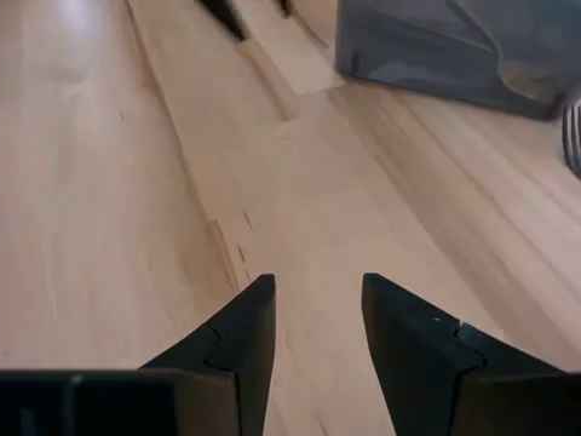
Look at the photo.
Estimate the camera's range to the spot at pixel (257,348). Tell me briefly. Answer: The camera sees the spot at pixel (257,348) at a depth of 2.8 inches.
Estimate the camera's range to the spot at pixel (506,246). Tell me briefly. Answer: The camera sees the spot at pixel (506,246) at a depth of 8.5 inches.
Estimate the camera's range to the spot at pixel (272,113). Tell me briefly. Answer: The camera sees the spot at pixel (272,113) at a depth of 10.9 inches.
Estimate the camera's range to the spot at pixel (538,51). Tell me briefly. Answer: The camera sees the spot at pixel (538,51) at a depth of 9.9 inches.
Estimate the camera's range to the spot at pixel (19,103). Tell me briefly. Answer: The camera sees the spot at pixel (19,103) at a depth of 10.7 inches.
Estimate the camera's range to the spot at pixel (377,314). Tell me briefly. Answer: The camera sees the spot at pixel (377,314) at a depth of 3.7 inches.
